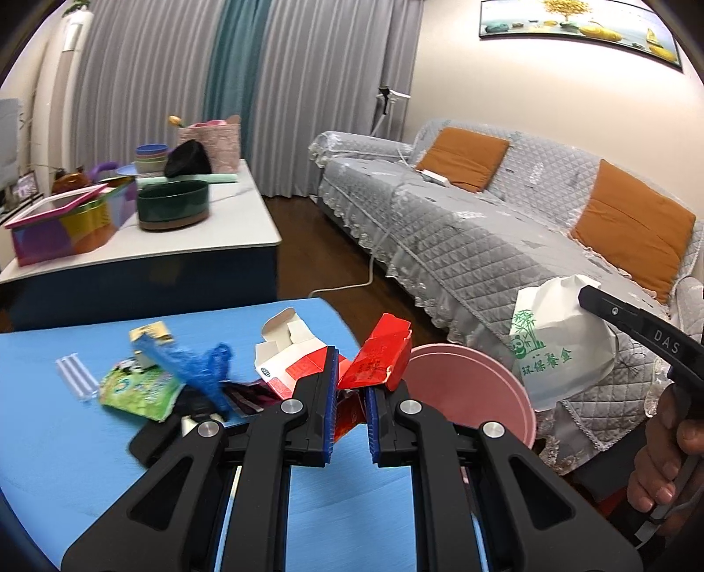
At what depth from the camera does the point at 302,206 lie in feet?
6.52

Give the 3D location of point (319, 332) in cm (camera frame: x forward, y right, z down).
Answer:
(36.9, -4.6, 6.3)

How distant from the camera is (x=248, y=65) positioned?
1.37 m

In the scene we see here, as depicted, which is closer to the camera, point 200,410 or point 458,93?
point 200,410

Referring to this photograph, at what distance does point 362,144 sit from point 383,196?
2.735 ft

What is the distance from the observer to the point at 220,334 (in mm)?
329

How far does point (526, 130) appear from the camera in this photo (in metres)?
1.07

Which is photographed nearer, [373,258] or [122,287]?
[122,287]

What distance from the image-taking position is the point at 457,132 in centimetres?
134.8

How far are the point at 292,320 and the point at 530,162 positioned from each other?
4.639 ft

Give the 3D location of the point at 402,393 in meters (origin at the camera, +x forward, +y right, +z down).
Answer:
(0.088, 0.018, 0.037)

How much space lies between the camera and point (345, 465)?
0.701ft

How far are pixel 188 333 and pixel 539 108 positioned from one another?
1.70 meters

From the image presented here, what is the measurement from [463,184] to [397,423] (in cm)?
141.6

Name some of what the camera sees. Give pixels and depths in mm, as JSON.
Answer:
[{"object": "quilt-covered sofa", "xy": [462, 229], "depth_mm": 697}]

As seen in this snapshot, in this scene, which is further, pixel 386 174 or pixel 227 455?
pixel 386 174

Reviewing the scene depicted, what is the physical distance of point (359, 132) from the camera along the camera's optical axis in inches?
82.14

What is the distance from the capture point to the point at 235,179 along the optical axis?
0.69 m
